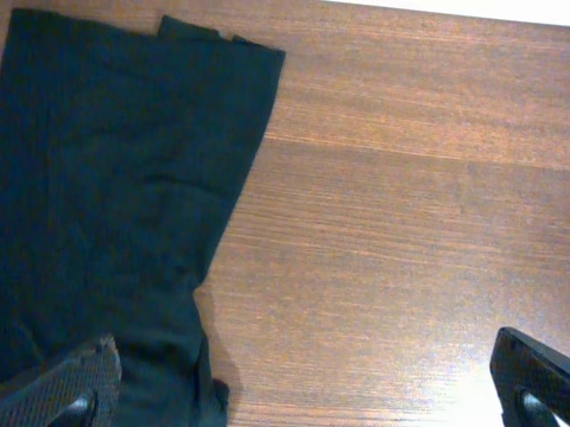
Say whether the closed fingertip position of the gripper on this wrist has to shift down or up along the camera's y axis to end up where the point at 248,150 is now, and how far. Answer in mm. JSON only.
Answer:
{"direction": "up", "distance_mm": 94}

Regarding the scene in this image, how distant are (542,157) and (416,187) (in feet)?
0.430

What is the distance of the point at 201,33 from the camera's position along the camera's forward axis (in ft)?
1.255

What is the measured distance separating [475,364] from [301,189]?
0.233 metres

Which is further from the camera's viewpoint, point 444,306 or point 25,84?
point 25,84

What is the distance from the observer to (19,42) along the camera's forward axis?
0.384m

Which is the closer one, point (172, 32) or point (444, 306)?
point (444, 306)

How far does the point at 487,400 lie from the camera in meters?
0.347

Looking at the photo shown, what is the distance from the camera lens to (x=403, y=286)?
1.176 feet

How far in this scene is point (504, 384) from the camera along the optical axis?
0.087 meters

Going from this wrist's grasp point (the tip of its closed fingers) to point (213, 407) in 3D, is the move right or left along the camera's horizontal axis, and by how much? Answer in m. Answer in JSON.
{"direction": "left", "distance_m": 0.066}

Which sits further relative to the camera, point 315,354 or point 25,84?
point 25,84

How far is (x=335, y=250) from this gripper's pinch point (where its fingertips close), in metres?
0.272

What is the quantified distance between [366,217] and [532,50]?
0.796ft

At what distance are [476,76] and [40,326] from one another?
0.475 meters

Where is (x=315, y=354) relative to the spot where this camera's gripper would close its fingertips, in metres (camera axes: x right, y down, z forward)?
(0.023, 0.096, 0.260)

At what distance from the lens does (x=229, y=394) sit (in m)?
0.355

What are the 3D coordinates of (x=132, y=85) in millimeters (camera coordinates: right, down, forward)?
(-146, -123, 378)

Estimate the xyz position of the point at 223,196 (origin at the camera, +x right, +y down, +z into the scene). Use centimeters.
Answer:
(-5.7, -1.6, 36.8)

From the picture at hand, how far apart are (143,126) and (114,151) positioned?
0.035 m

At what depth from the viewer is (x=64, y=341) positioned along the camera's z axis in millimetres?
355

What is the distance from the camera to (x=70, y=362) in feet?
0.261

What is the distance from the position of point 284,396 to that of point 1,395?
32.1 centimetres

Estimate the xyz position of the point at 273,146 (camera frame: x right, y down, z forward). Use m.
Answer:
(-0.010, -0.065, 0.374)

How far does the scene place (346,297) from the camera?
359mm
